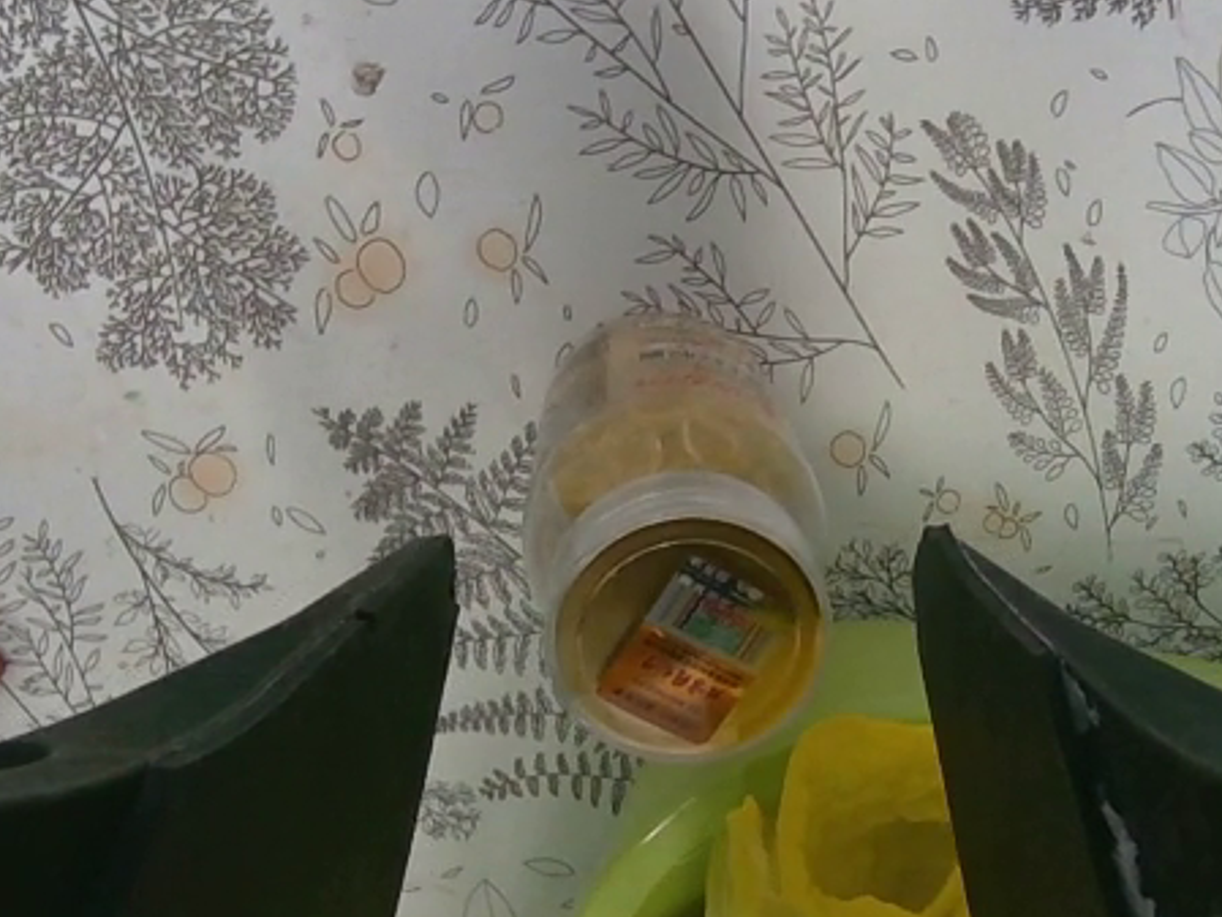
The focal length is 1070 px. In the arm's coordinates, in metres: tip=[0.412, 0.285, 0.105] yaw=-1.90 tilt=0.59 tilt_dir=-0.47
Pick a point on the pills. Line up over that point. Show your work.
Pills: pixel (668, 423)
Spot straight below the gripper: (685, 557)
Offset right in the picture ≈ -0.001 m
Offset up in the picture ≈ 0.013 m
Picture right, in the arm's axes = (cos(yaw), sin(yaw)) = (cos(-1.90), sin(-1.90)) = (-0.323, -0.946)
Picture up, in the arm's axes = (-sin(yaw), cos(yaw)) = (0.946, -0.323)
Move = offset right × picture right + offset up × picture up = -0.001 × (-0.323, -0.946) + 0.013 × (0.946, -0.323) = (0.013, -0.003) m
New position = tip + move = (0.412, 0.285) + (0.013, -0.003) = (0.425, 0.282) m
Distance to move = √(0.013² + (-0.003)²) = 0.013 m
Lined up to begin with (within 0.02 m)? 0.013 < 0.02, so yes
